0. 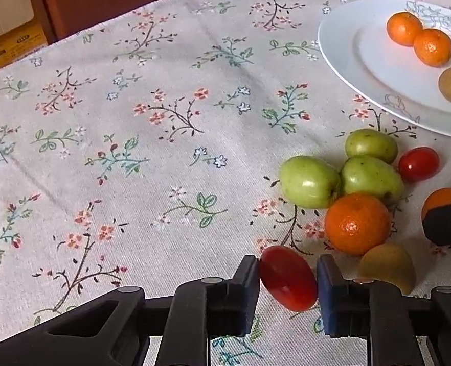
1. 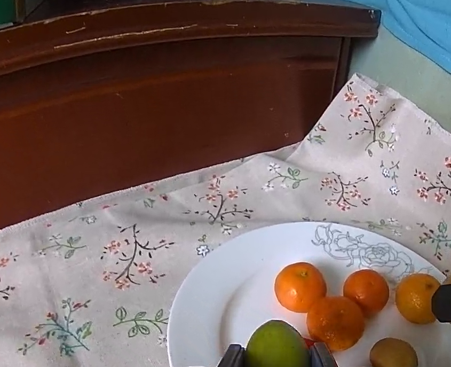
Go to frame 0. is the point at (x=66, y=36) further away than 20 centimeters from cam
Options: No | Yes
Yes
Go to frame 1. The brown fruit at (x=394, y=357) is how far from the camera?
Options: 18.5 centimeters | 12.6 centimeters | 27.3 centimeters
18.5 centimeters
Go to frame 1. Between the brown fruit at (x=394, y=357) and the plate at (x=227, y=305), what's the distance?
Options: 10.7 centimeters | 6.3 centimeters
10.7 centimeters
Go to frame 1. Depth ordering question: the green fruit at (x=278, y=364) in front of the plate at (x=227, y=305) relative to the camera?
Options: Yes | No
Yes
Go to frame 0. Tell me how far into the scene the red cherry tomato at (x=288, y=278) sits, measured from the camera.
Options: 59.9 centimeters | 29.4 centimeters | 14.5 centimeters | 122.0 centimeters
14.5 centimeters
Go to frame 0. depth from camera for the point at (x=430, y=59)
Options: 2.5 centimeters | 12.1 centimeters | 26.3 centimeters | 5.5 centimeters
26.3 centimeters
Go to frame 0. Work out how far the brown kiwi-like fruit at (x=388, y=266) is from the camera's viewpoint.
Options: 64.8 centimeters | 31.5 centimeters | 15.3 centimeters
15.3 centimeters
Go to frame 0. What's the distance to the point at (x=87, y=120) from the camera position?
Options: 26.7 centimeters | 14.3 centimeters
26.7 centimeters
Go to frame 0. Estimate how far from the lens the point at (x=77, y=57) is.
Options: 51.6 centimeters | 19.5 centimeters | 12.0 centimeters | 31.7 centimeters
31.7 centimeters
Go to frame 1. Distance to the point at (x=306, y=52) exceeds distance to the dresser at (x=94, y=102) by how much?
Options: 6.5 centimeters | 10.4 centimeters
6.5 centimeters
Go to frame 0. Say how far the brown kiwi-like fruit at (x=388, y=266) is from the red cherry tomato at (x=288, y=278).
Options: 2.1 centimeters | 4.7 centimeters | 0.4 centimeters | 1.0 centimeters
4.7 centimeters
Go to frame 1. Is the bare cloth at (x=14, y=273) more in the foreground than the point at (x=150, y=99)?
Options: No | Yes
Yes
